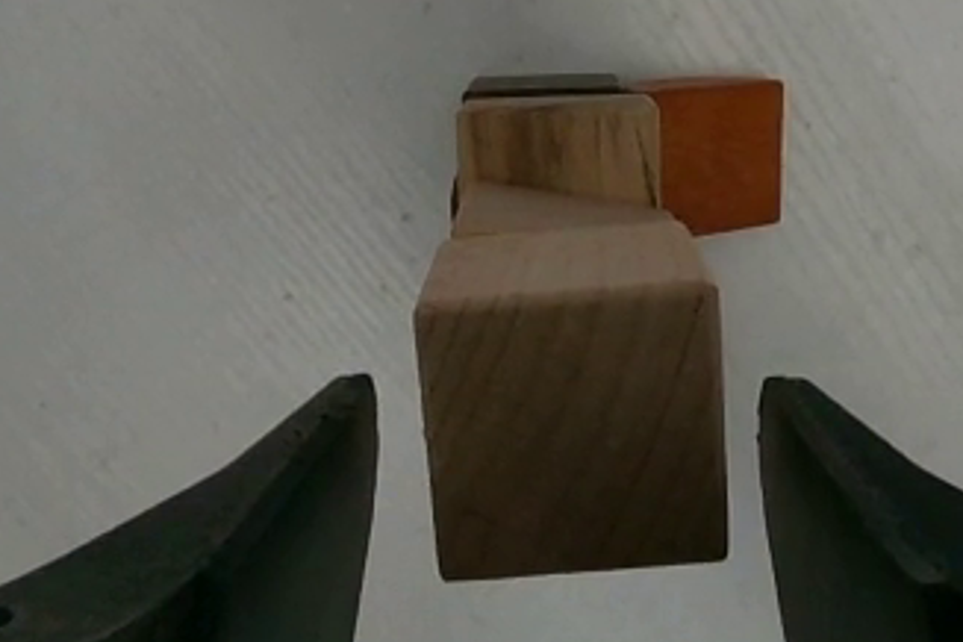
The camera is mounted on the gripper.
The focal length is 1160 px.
the on-screen vertical direction for getting the orange block at x=722, y=125 to the tan block at x=566, y=340 is down
To reach the orange block at x=722, y=125, the tan block at x=566, y=340 would have to move horizontally in the image, toward the right.
Pushing the orange block at x=722, y=125 to the tan block at x=566, y=340 moves it, in depth from the camera, closer
